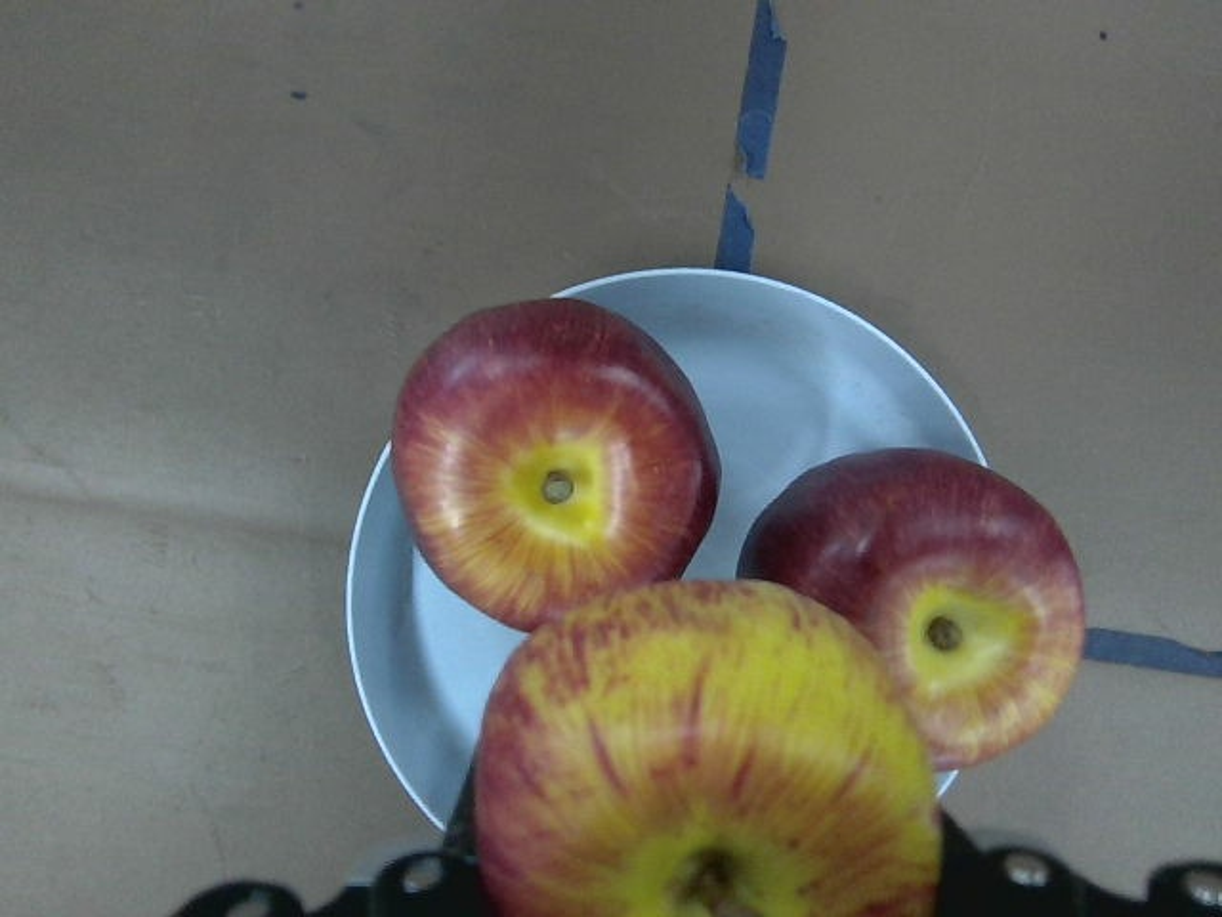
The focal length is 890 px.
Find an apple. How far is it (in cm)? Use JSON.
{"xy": [701, 746], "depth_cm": 11.7}
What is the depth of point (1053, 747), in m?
0.273
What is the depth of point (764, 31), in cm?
24.9
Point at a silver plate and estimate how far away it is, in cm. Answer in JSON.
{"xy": [799, 383], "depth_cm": 25.2}
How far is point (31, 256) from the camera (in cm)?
25.0
